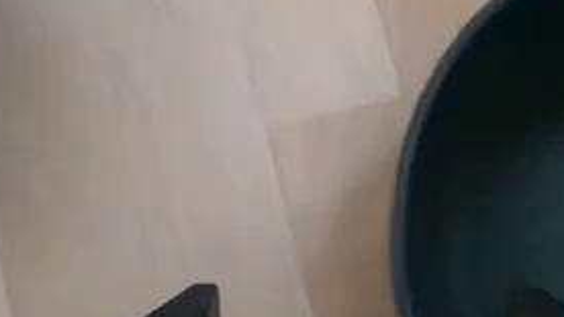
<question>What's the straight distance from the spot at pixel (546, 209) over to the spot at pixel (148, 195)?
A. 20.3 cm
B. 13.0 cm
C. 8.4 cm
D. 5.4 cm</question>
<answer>B.</answer>
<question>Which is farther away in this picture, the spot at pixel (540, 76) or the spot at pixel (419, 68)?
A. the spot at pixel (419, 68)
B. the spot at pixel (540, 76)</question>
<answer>A.</answer>
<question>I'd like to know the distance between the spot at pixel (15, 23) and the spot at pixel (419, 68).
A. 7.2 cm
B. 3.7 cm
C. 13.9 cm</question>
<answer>C.</answer>
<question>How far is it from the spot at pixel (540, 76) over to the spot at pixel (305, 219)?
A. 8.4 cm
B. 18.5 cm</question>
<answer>A.</answer>
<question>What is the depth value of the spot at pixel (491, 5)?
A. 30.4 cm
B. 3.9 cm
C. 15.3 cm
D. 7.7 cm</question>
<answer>C.</answer>
